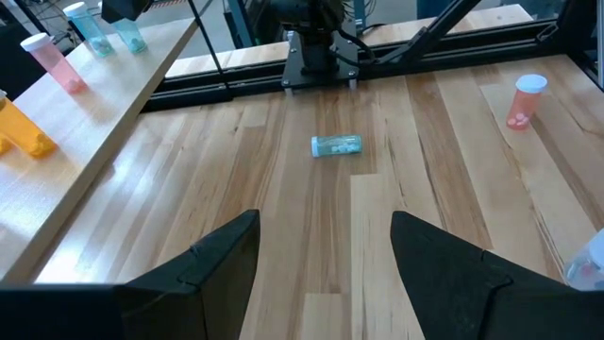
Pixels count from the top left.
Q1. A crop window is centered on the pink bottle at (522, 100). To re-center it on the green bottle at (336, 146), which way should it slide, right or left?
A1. Left

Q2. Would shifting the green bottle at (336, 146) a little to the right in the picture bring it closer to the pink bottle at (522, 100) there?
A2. Yes

